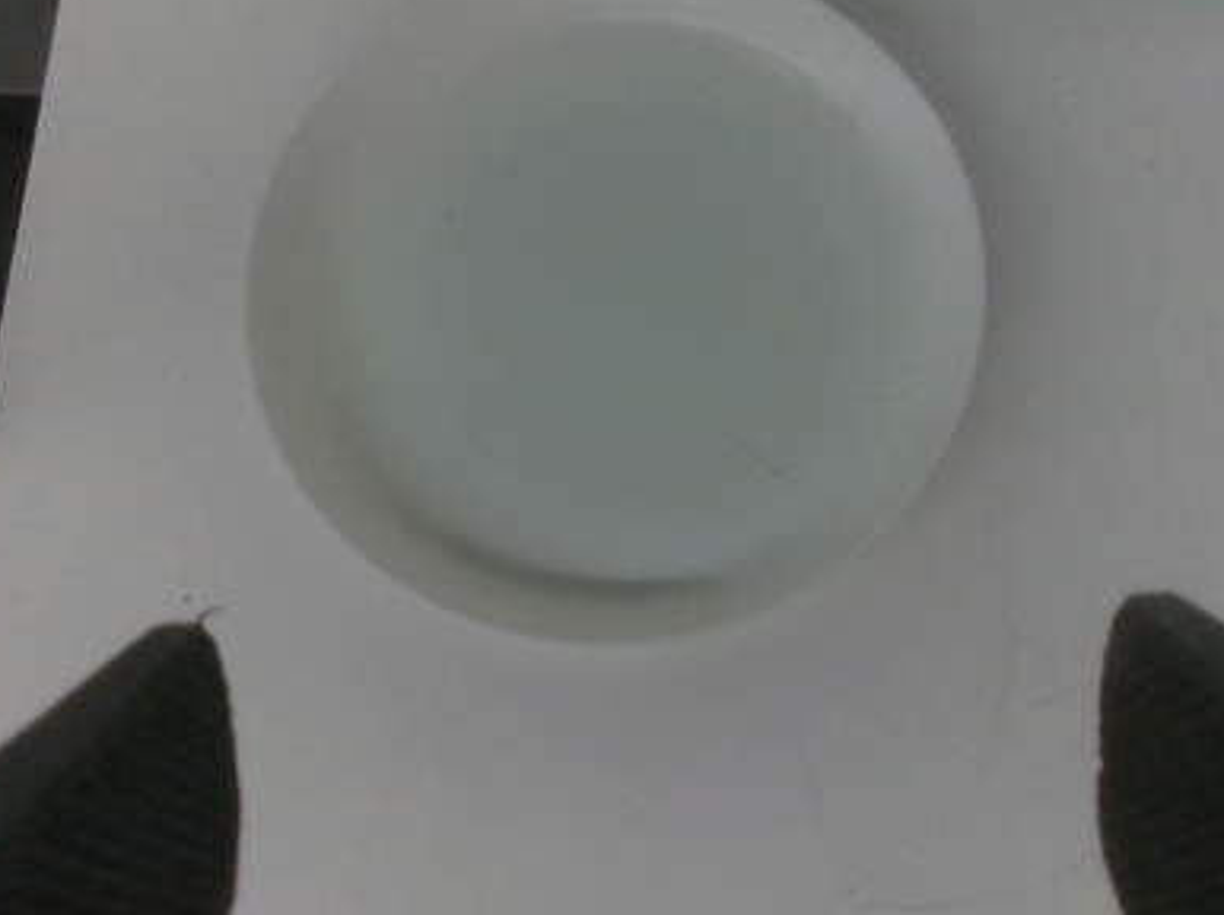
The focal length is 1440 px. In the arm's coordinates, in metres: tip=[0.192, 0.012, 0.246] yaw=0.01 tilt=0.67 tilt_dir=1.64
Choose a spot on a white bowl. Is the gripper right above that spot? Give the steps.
White bowl: at (615, 300)
Spot straight below the gripper: (706, 743)
Offset right in the picture ≈ -0.018 m
Offset up in the picture ≈ 0.110 m
Picture right, in the arm's axes = (cos(yaw), sin(yaw)) = (cos(0.01), sin(0.01)) = (1.000, 0.010)
Picture up, in the arm's axes = (-sin(yaw), cos(yaw)) = (-0.010, 1.000)
Move = offset right · picture right + offset up · picture up = -0.018 · (1.000, 0.010) + 0.110 · (-0.010, 1.000) = (-0.019, 0.110) m
Goal = tip + move = (0.192, 0.012) + (-0.019, 0.110) = (0.173, 0.122) m
Distance to move = √((-0.019)² + 0.110²) = 0.112 m
Lined up (within 0.02 m)? 0.112 ≥ 0.02, so no
